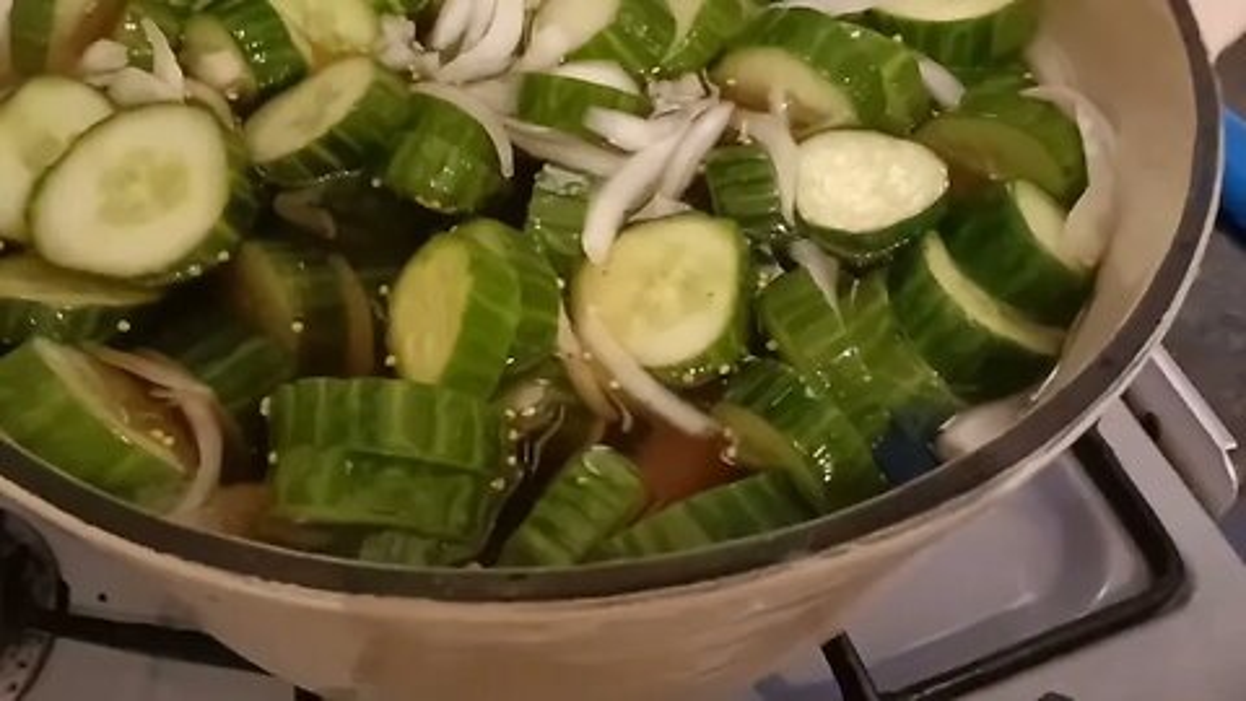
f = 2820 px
Input: Please tell me how long the sliced cucumber at (390, 421) is. [centimeters] Answer in a sentence.
Output: My estimate is 4.7 centimeters.
Input: I'm about to grab the crinkle-cut cucumber slice at (146, 198). How wide is it (centimeters)? Tell me briefly.
Output: Just about 4.7 centimeters.
Input: how far away is the crinkle-cut cucumber slice at (146, 198) from the camera in this shot
[centimeters] Tell me briefly.
Output: Roughly 60.1 centimeters from the viewpoint.
